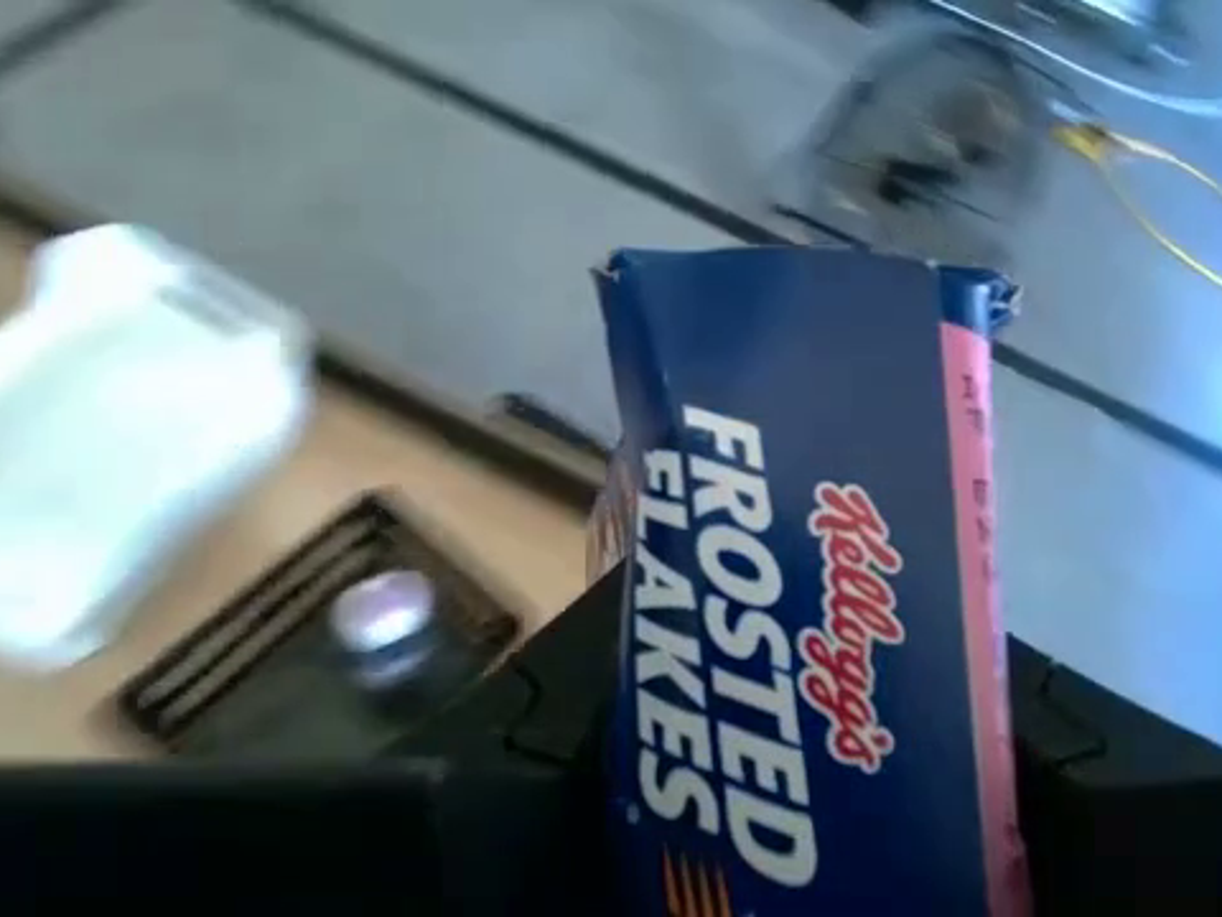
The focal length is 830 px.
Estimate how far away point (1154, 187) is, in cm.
249.5
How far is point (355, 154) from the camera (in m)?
1.743
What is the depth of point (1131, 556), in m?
1.746
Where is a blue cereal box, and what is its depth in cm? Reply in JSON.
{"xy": [815, 775], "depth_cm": 6.1}
